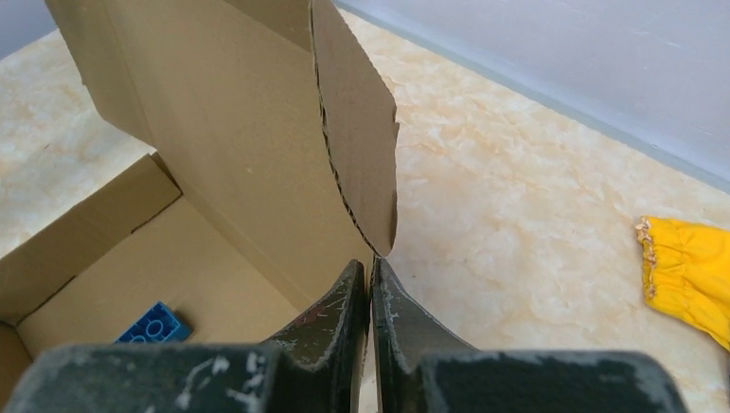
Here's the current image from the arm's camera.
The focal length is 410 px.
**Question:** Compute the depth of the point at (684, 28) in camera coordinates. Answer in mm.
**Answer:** 332

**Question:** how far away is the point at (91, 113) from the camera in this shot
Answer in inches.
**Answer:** 19.6

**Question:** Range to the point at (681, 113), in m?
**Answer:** 0.375

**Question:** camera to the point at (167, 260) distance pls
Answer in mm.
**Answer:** 379

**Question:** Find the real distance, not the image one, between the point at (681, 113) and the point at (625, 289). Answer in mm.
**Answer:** 187

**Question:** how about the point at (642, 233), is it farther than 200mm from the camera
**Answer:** yes

